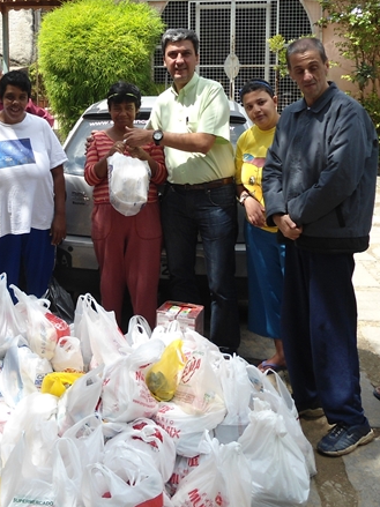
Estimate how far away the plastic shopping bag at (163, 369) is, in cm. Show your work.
Edge pixels: (178, 338), (158, 400)
True size: about 27.7 cm
Apparent size = sqrt((178 - 158)^2 + (400 - 338)^2) = 65 px
Focal length: about 690 px
Distance = focal length * true size / apparent size = 690 * 27.7 / 65 = 294.0 cm
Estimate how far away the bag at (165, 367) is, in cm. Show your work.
Edge pixels: (178, 338), (158, 401)
True size: about 27.7 cm
Apparent size = sqrt((178 - 158)^2 + (401 - 338)^2) = 66 px
Distance = focal length * true size / apparent size = 690 * 27.7 / 66 = 289.6 cm
